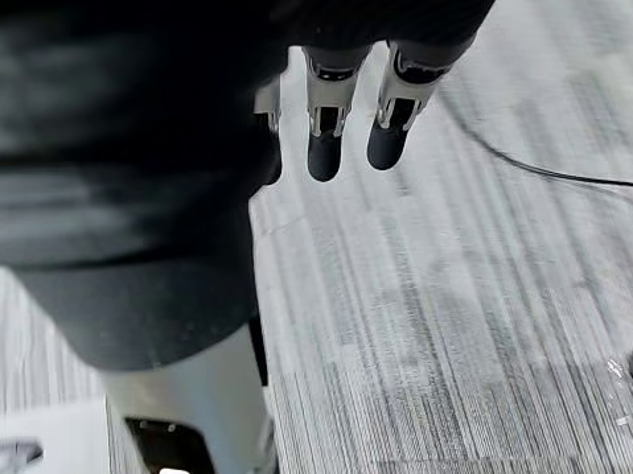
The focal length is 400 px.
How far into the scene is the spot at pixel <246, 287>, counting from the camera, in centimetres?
I'd estimate 6.8cm.
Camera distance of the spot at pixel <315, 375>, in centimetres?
Looks like 74.1cm.
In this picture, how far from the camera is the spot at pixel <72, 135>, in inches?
About 1.8in.
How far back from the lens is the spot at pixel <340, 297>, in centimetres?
Depth: 73.2cm.
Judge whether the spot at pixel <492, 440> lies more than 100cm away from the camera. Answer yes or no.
no
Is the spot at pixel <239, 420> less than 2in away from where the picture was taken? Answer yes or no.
no
